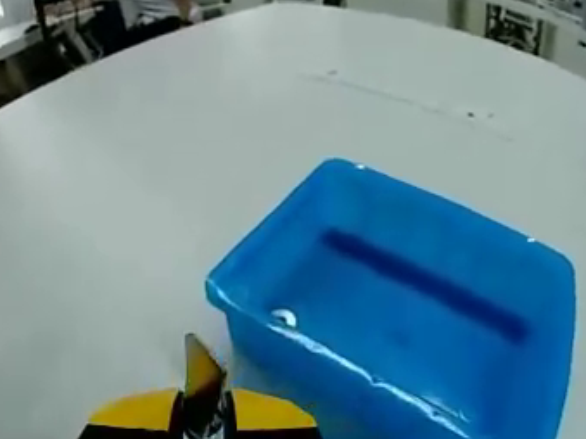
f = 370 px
The segment joining the surface at (x=427, y=4) and the surface at (x=287, y=59) has a length of 213.6 centimeters.
The distance between the lens and the surface at (x=258, y=320) is 14.5 centimeters.
From the camera's viewpoint, the farther of the surface at (x=94, y=230) and the surface at (x=427, y=4) is the surface at (x=427, y=4).
